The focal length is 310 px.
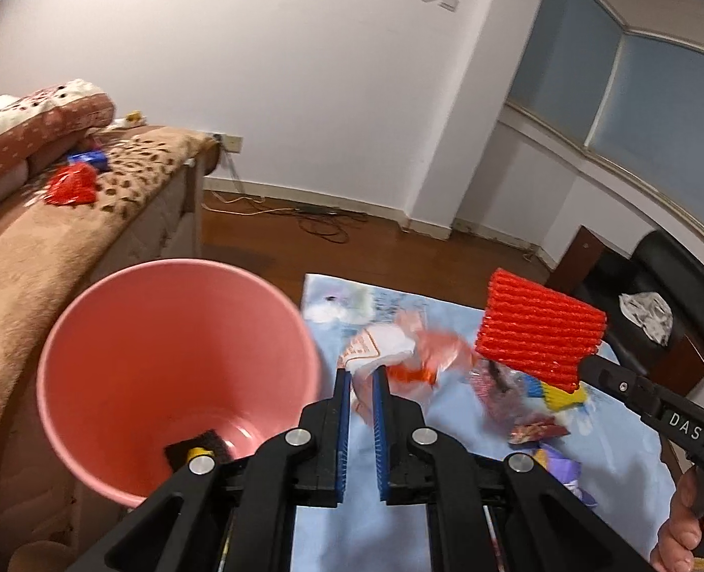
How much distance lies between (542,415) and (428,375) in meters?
0.20

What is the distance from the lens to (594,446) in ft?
0.84

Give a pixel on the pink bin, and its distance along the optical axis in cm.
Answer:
(177, 383), 32.0 cm

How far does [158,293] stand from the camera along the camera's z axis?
0.26 meters

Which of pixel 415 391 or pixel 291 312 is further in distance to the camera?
pixel 291 312

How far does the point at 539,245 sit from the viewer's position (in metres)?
2.26

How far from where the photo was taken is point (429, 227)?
1793 millimetres

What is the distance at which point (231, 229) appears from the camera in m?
1.33

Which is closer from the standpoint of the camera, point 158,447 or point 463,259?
point 158,447

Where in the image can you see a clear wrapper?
(385, 353)

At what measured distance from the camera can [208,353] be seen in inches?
12.43

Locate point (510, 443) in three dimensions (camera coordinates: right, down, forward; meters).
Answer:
(0.154, 0.152, 0.248)

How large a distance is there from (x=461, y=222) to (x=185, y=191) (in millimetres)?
1785

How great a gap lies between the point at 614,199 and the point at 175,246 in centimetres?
245.9

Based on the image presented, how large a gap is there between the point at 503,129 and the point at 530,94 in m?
0.33

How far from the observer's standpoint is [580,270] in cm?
113.5

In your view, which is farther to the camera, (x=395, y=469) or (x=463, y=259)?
(x=463, y=259)

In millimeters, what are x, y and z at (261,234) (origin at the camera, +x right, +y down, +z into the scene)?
(-409, -236, 1365)

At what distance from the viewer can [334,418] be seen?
0.09 meters
